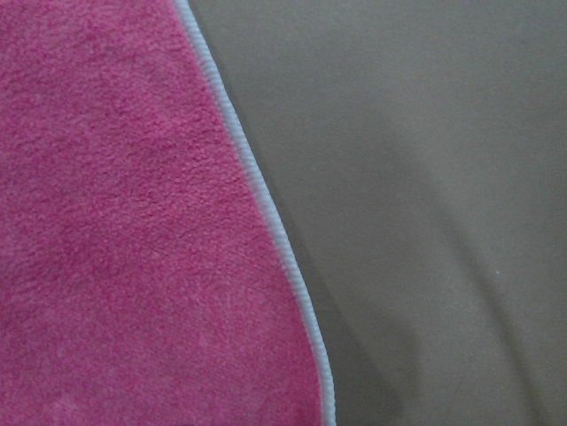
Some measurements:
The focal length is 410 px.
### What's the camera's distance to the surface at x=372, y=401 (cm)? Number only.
17.4

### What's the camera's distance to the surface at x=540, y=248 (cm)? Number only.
17.1

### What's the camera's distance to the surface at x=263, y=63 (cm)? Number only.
17.4

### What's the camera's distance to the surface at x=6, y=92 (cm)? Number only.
17.5

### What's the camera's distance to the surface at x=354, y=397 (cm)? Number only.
17.4

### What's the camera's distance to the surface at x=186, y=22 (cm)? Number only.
17.3

